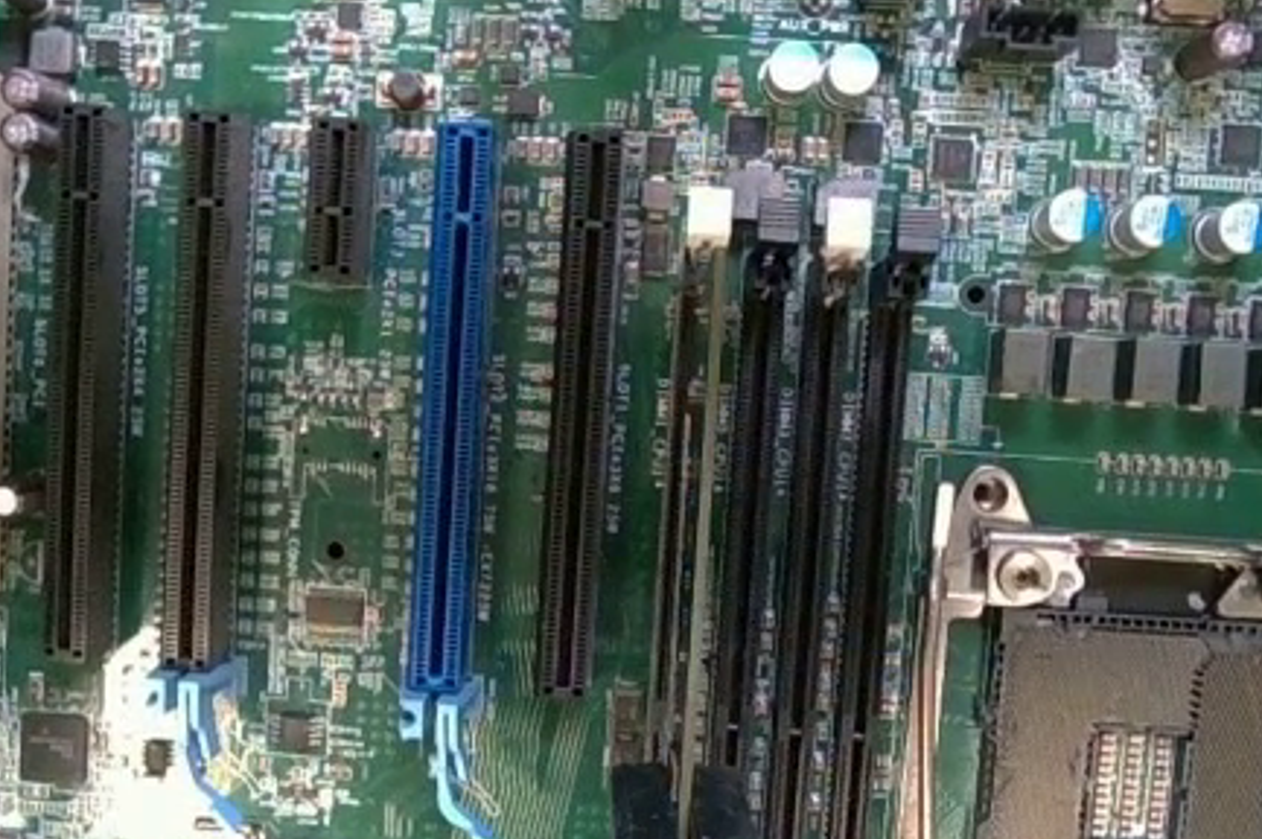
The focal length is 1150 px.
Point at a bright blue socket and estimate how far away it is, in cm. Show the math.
Position in the image: (447, 409)
Endpoints: (437, 701), (473, 116)
Size in the image = sqrt((473 - 437)^2 + (701 - 116)^2) = 586 px
Real size: about 9.1 cm
Distance from the camera = focal length * real size / size in the image = 1150 * 9.1 / 586 = 17.9 cm
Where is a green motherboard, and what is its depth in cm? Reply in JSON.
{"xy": [357, 554], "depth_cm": 19.1}
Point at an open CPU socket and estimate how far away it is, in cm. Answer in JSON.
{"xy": [1141, 770], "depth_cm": 18.8}
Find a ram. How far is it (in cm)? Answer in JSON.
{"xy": [695, 496], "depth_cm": 18.3}
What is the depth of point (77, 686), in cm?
19.4
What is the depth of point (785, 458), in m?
0.186
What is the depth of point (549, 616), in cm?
18.6
